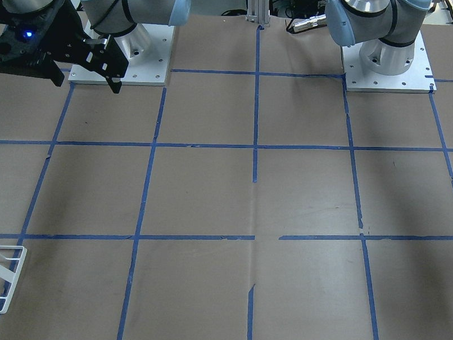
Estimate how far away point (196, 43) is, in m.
1.146
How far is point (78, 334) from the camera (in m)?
0.740
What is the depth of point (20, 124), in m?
0.972
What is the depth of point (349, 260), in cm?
83.5
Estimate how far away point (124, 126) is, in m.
0.987
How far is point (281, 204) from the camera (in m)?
0.898
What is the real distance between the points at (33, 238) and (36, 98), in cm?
40.0
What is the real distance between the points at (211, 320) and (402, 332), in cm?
37.6
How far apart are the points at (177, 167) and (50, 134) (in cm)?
32.9
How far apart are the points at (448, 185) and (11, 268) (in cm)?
97.3
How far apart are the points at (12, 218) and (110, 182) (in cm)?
21.3
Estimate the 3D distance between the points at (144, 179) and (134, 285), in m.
0.246
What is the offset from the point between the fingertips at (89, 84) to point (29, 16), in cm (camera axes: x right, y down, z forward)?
1.7, -3.6, -16.8
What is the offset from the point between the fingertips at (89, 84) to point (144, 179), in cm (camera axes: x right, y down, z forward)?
-2.2, 14.8, 29.9
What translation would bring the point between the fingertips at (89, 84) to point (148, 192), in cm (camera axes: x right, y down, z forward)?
-0.8, 17.8, 28.6
